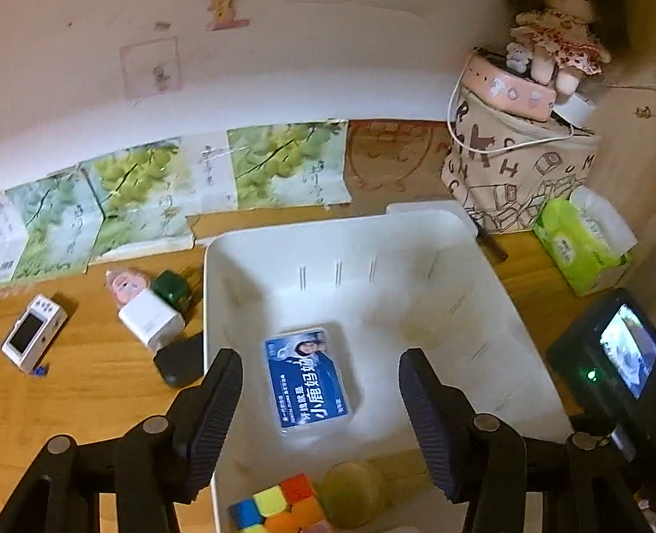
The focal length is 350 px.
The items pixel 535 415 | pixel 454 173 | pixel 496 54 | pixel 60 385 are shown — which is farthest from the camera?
pixel 454 173

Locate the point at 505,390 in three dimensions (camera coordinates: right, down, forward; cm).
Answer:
(15.4, 10.7, 26.0)

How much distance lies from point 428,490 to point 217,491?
0.168m

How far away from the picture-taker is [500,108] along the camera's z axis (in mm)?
340

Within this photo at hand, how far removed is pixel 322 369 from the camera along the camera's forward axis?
272 mm

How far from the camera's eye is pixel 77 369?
284 millimetres

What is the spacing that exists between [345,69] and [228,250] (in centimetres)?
26.0

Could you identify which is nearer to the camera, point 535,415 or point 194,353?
point 535,415

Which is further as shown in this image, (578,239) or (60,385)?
(578,239)

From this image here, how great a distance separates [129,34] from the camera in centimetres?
27.5

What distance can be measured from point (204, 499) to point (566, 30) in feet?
1.968

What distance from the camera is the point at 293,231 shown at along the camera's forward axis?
309mm

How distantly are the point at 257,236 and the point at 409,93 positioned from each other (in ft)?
0.941

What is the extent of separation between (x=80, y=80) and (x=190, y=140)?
0.170 meters

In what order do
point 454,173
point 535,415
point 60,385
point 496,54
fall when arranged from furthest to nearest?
point 454,173, point 496,54, point 60,385, point 535,415

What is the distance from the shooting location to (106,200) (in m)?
0.422

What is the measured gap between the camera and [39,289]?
346 mm

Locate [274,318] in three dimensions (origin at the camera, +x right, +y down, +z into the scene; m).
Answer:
(-0.053, 0.051, 0.341)

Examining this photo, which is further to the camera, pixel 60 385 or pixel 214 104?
pixel 214 104

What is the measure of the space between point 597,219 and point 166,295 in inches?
20.91

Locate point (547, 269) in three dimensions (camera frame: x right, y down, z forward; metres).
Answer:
(0.298, 0.004, 0.407)

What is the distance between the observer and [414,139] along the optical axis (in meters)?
0.471

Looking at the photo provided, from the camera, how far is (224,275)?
30.8 centimetres
